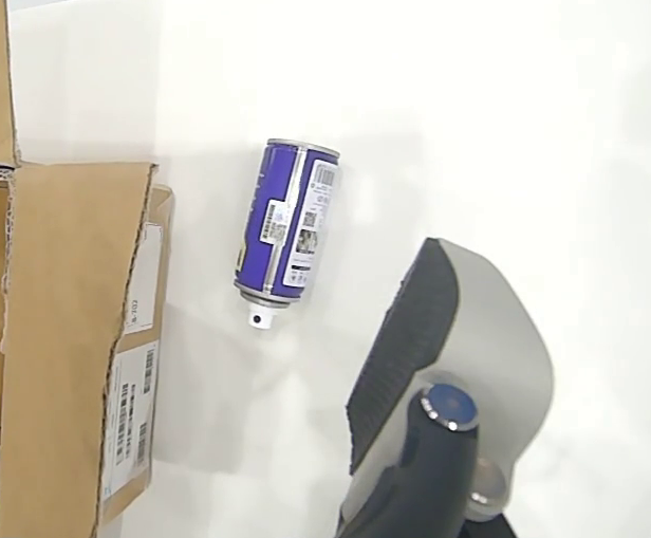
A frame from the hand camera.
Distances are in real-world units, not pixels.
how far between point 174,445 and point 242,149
Approximately 22.3 centimetres.
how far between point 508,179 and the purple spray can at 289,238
Approximately 13.0 centimetres.
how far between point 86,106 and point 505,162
Approximately 30.0 centimetres.
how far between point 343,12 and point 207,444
Approximately 31.2 centimetres.
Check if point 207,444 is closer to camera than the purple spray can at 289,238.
Nope.
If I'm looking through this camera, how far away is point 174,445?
Approximately 37.6 centimetres.
